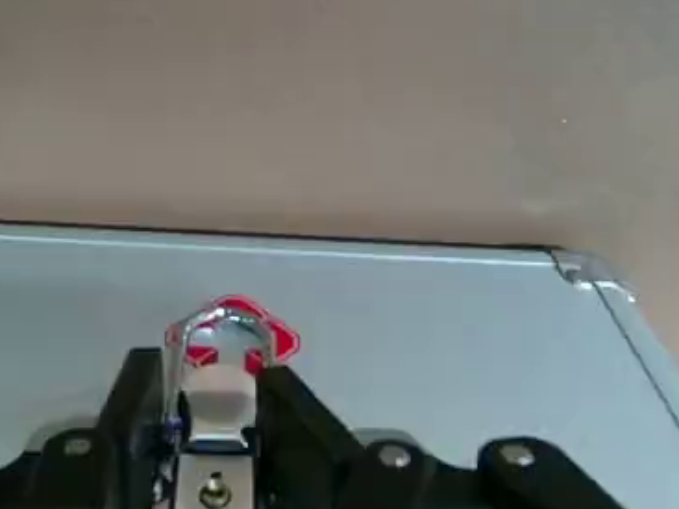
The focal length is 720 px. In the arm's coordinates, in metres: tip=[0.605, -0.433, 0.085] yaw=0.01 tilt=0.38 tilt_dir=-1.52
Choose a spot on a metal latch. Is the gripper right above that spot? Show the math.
Metal latch: at (215, 489)
Spot straight below the gripper: (220, 389)
Gap right in the image ≈ -0.001 m
Gap up in the image ≈ -0.004 m
Image right, in the arm's axes = (cos(yaw), sin(yaw)) = (cos(0.01), sin(0.01)) = (1.000, 0.010)
Image up, in the arm's axes = (-sin(yaw), cos(yaw)) = (-0.010, 1.000)
Move = gap right × image right + gap up × image up = -0.001 × (1.000, 0.010) + (-0.004) × (-0.010, 1.000) = (-0.001, -0.004) m
Target = tip + move = (0.605, -0.433) + (-0.001, -0.004) = (0.604, -0.437) m
Length of the move = √((-0.001)² + (-0.004)²) = 0.004 m
Lined up (within 0.02 m)? 0.004 < 0.02, so yes
